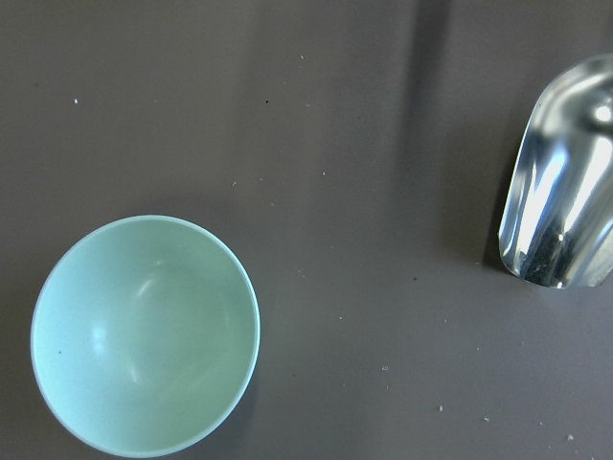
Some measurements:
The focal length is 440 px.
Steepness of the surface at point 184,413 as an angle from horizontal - 62 deg
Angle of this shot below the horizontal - 80 deg
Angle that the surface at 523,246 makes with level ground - 13 deg
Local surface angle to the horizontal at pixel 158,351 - 5 deg
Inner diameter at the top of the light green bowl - 133 millimetres
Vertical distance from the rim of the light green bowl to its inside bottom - 48 millimetres
